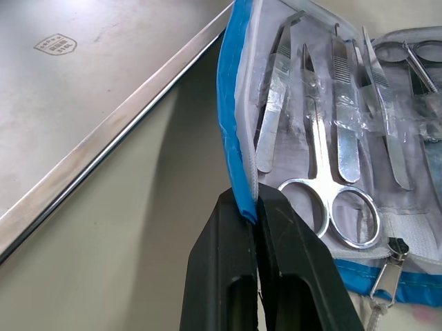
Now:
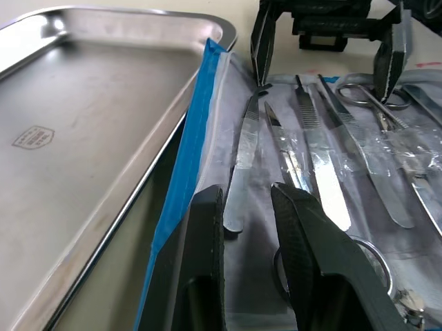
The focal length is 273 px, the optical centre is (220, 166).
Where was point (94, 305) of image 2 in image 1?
[100, 198]
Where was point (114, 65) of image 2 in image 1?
out of view
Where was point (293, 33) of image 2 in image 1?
out of view
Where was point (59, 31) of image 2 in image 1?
out of view
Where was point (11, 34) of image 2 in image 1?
out of view
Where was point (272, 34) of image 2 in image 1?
out of view
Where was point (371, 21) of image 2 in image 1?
out of view
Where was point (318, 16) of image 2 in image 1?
out of view
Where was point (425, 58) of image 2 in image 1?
out of view
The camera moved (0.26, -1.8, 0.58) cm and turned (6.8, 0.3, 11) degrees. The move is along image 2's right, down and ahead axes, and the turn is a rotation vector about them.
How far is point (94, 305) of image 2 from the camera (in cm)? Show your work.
In image 1: (100, 198)
Lens distortion: small
Without the rotation = (100, 198) rotated by (-6.8, -0.3, -11) degrees = (107, 255)
Disparity in y = 255 - 305 = -50 px
Pixels from centre = 255 - 166 = 89 px
Depth = (focal length * move down - pixels from centre * move ahead) / disparity = (273 * (-1.8) - 89 * 0.58) / (-50) = (-491.4 - 51.62) / (-50) = -543.02 / (-50) = 10.9 cm
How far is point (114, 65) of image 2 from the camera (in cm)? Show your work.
In image 1: out of view, so can't triangulate
Depth by eye ≈ 23.7 cm
